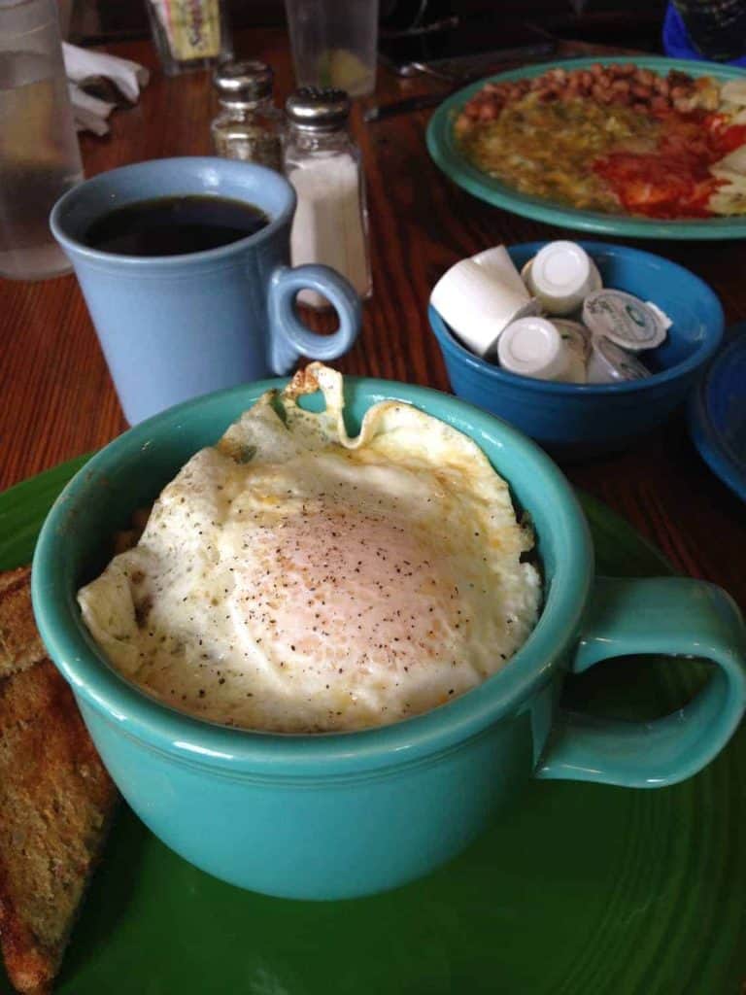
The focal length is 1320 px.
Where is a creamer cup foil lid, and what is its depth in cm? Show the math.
Location: (624, 320)
Opposite edges: (583, 302), (664, 336)
Size in the image = sqrt((664 - 583)^2 + (336 - 302)^2) = 88 px
Real size: about 3.3 cm
Depth = focal length * real size / size in the image = 1320 * 3.3 / 88 = 49.5 cm
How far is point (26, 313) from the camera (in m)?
0.58
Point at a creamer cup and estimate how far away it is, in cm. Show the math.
Location: (479, 304)
Opposite edges: (436, 284), (535, 314)
Size in the image = sqrt((535 - 436)^2 + (314 - 284)^2) = 103 px
Real size: about 3.8 cm
Depth = focal length * real size / size in the image = 1320 * 3.8 / 103 = 48.7 cm
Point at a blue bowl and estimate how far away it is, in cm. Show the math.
Location: (599, 403)
Opposite edges: (485, 409), (721, 307)
Size in the image = sqrt((721 - 485)^2 + (409 - 307)^2) = 257 px
Real size: about 9.0 cm
Depth = focal length * real size / size in the image = 1320 * 9.0 / 257 = 46.2 cm
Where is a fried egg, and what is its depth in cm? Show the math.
Location: (321, 570)
Opposite edges: (85, 618), (527, 531)
Size in the image = sqrt((527 - 85)^2 + (618 - 531)^2) = 450 px
Real size: about 12.2 cm
Depth = focal length * real size / size in the image = 1320 * 12.2 / 450 = 35.8 cm
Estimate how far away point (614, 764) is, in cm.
34.4
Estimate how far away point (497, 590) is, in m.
0.36
